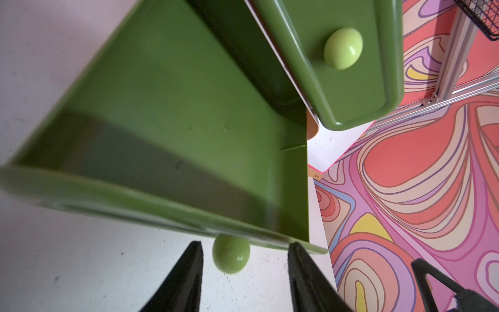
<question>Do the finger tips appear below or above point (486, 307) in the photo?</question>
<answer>Above.</answer>
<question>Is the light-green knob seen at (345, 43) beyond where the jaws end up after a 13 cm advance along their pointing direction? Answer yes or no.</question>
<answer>No.</answer>
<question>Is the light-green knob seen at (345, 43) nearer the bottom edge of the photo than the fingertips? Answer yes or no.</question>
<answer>No.</answer>
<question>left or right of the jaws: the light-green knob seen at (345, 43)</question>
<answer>Right.</answer>
